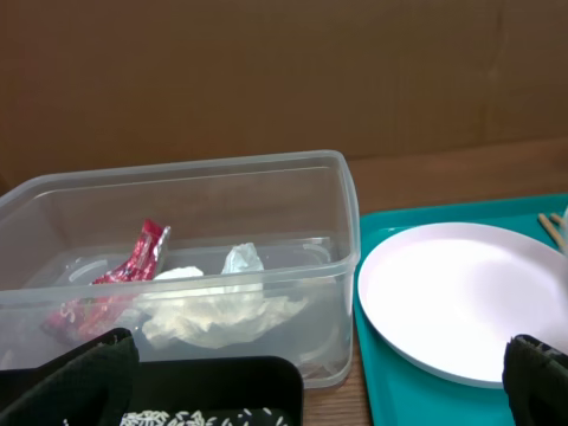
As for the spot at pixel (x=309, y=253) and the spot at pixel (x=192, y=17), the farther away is the spot at pixel (x=192, y=17).
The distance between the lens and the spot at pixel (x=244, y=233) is 42.6 cm.
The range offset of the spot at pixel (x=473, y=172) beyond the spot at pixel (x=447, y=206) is 10.4 cm.
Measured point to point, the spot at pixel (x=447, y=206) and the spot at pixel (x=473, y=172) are 14.4 cm apart.
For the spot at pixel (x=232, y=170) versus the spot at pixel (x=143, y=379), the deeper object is the spot at pixel (x=232, y=170).
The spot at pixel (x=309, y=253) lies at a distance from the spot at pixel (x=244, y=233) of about 7.6 cm.
